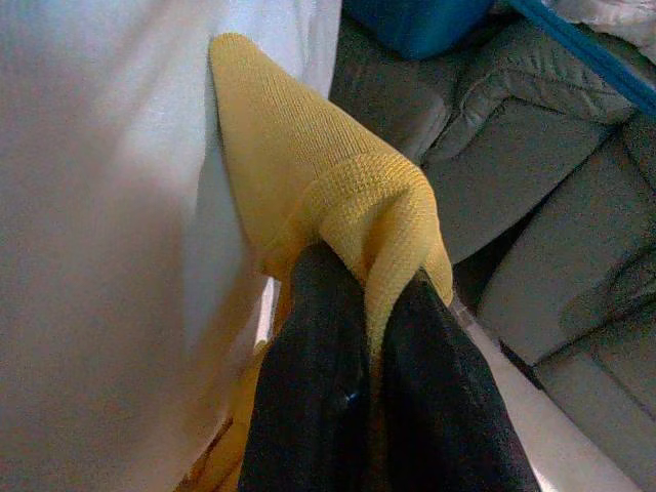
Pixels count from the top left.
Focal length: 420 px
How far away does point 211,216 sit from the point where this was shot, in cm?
roughly 10.0 centimeters
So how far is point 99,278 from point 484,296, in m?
roughly 0.826 meters
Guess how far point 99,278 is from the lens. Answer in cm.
roughly 7.2 centimeters
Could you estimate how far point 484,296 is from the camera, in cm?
roughly 81.6 centimeters
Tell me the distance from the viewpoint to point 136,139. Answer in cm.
roughly 7.3 centimeters
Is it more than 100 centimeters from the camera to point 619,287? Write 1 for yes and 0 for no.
0
